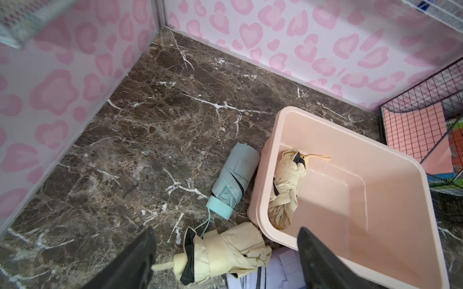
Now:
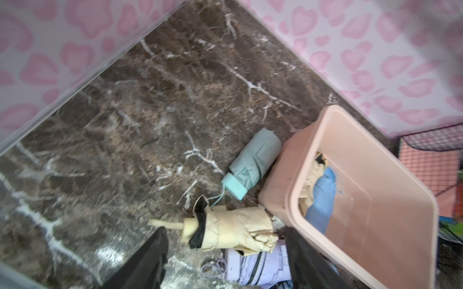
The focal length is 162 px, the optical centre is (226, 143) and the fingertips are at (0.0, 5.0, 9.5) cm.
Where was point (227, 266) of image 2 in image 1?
out of view
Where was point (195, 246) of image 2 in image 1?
[188, 281]
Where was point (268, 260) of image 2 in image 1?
[269, 274]
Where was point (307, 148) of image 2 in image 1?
[269, 156]
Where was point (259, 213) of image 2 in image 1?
[247, 228]
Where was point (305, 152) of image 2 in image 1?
[267, 160]
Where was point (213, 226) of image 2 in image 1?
[202, 256]
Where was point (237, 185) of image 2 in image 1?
[221, 205]
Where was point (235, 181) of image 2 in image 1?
[219, 202]
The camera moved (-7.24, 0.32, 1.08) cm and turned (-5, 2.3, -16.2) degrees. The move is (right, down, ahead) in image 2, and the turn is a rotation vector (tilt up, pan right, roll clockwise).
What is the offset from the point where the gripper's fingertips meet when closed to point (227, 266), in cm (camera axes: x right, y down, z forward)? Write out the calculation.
Match in image 1: out of view, so can't triangulate
Estimated depth ~ 28.9 cm
Right of the camera ~ 0.2 cm
Down from the camera ~ 20.6 cm
Offset = (right, down, depth) - fingertips = (0.2, 20.6, 28.9) - (0.0, 5.0, 9.5) = (0.2, 15.6, 19.4) cm
Between the fingers? no
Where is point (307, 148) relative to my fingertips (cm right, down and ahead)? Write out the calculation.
Match in image 1: (269, 156)
Lens distortion: small
With the camera's turn undone = (269, 156) rotated by (5, -2.3, 16.2) degrees = (259, 152)
Parallax in x = 259 - 307 = -48 px
Pixels from centre = 259 - 226 = 33 px
Depth = (focal length * move right - pixels from centre * move ahead) / parallax = (162 * (-7.24) - 33 * 1.08) / (-48) = (-1172.88 - 35.64) / (-48) = -1208.52 / (-48) = 25.2 cm
Right of the camera ~ 12.7 cm
Down from the camera ~ 0.6 cm
Offset = (right, down, depth) - fingertips = (12.7, 0.6, 25.2) - (0.0, 5.0, 9.5) = (12.7, -4.4, 15.7) cm
Between the fingers? no
